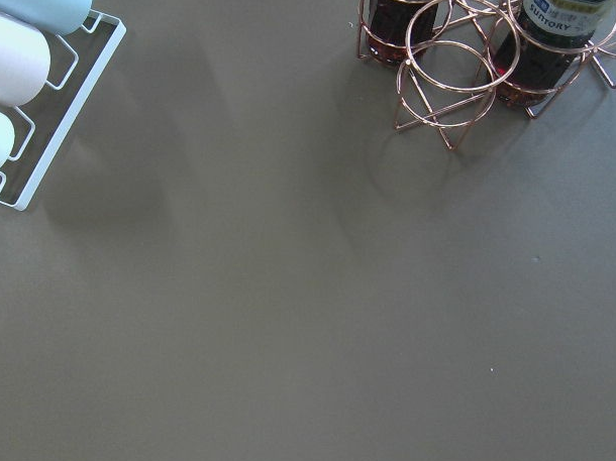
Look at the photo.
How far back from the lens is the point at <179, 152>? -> Roughly 47.1 cm.
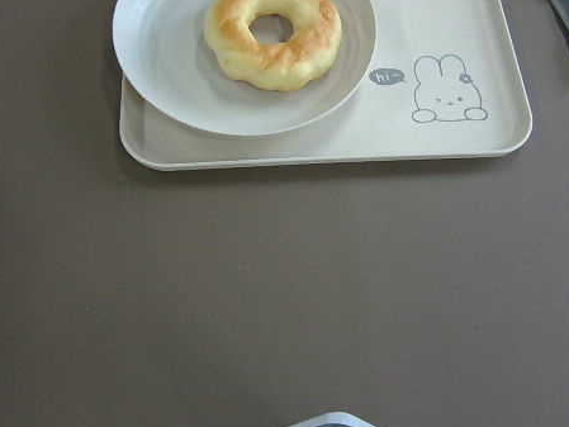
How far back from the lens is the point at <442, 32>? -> Roughly 48.2 cm.
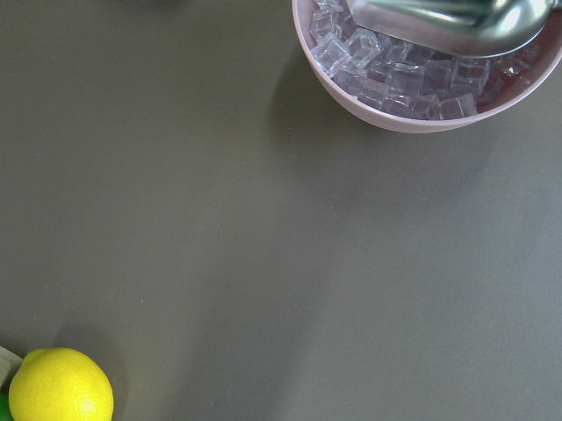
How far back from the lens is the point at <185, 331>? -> Roughly 36.7 cm.
